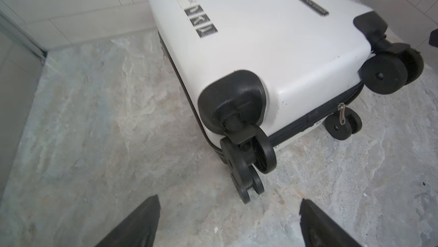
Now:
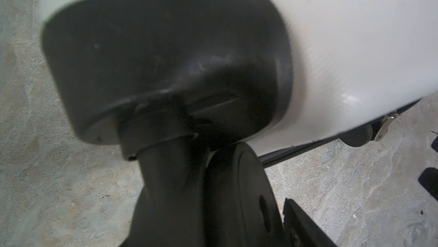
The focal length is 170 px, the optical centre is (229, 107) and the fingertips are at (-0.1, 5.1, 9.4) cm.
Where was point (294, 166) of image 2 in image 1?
[305, 163]
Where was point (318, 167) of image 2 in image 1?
[324, 161]
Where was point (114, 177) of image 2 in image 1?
[183, 190]
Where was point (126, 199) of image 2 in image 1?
[192, 204]
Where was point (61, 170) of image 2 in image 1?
[150, 191]
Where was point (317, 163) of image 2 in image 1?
[322, 159]
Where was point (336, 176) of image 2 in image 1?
[340, 166]
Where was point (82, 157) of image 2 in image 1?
[161, 180]
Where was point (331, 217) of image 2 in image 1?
[346, 197]
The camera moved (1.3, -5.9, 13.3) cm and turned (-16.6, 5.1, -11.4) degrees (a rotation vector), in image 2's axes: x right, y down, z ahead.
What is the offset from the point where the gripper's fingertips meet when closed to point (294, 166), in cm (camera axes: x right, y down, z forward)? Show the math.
Same point in image 1: (305, 163)
Lens distortion: small
Without the rotation = (305, 163) rotated by (16.6, -5.1, 11.4) degrees = (277, 122)
Parallax in y = 122 - 166 = -44 px
Pixels from centre = 122 - 107 = 15 px
Depth = (focal length * move down - pixels from centre * move ahead) / parallax = (170 * (-5.9) - 15 * 13.3) / (-44) = (-1003 - 199.5) / (-44) = -1202.5 / (-44) = 27.3 cm
Right of the camera: about 10.6 cm
Down from the camera: about 8.8 cm
From the fingertips = (right, down, depth) - fingertips = (10.6, 8.8, 27.3) - (-0.1, 5.1, 9.4) = (10.7, 3.7, 17.9) cm
If I closed now, would that point be between the fingertips? no
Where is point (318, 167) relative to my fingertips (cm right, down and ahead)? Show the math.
Same point in image 1: (324, 161)
Lens distortion: small
Without the rotation = (324, 161) rotated by (16.6, -5.1, 11.4) degrees = (294, 124)
Parallax in y = 124 - 167 = -43 px
Pixels from centre = 124 - 107 = 17 px
Depth = (focal length * move down - pixels from centre * move ahead) / parallax = (170 * (-5.9) - 17 * 13.3) / (-43) = (-1003 - 226.1) / (-43) = -1229.1 / (-43) = 28.6 cm
Right of the camera: about 15.2 cm
Down from the camera: about 9.4 cm
From the fingertips = (right, down, depth) - fingertips = (15.2, 9.4, 28.6) - (-0.1, 5.1, 9.4) = (15.3, 4.3, 19.2) cm
If I closed now, would that point be between the fingertips? no
